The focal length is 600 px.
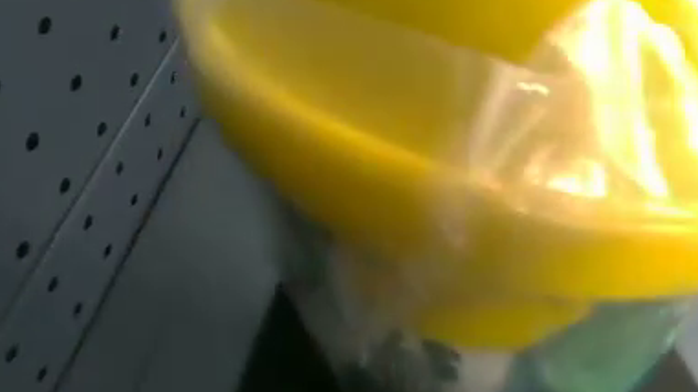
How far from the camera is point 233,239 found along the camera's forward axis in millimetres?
270

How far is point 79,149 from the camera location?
0.220 meters

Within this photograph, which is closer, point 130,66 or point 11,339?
point 11,339

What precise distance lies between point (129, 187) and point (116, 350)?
0.212ft

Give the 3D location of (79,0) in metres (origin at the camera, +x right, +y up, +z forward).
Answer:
(-0.088, 0.064, 0.199)

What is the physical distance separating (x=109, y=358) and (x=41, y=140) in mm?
91

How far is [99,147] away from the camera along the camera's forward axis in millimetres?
230

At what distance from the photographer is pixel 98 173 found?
0.232 metres

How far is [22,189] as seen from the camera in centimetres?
19.6

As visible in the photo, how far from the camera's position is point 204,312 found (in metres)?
0.251

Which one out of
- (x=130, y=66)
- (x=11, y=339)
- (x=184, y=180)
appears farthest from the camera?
(x=184, y=180)

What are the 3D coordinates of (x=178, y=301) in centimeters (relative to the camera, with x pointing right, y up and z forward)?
(-6.9, -4.3, 25.3)

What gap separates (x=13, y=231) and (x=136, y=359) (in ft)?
0.236

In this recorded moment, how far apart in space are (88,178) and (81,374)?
0.075m

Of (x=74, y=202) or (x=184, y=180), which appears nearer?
(x=74, y=202)

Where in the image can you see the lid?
(502,101)

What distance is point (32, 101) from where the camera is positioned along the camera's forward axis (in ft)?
0.626

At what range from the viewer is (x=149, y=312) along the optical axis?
0.823 ft
